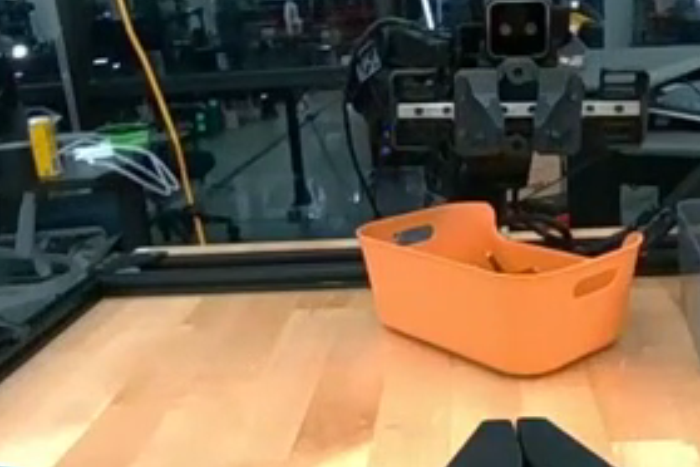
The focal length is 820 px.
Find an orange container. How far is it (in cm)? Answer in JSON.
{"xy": [513, 302], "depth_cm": 53.0}
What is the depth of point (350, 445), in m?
0.488
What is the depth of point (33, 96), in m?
3.311
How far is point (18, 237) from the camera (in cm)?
287.6
